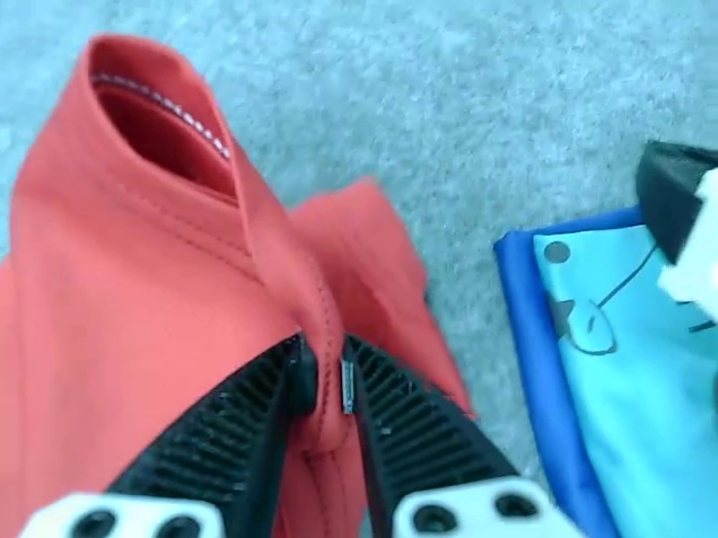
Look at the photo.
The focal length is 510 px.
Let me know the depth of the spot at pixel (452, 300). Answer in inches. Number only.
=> 8.9
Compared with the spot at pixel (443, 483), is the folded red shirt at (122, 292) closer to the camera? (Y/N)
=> N
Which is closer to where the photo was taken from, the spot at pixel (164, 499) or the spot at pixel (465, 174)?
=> spot at pixel (164, 499)
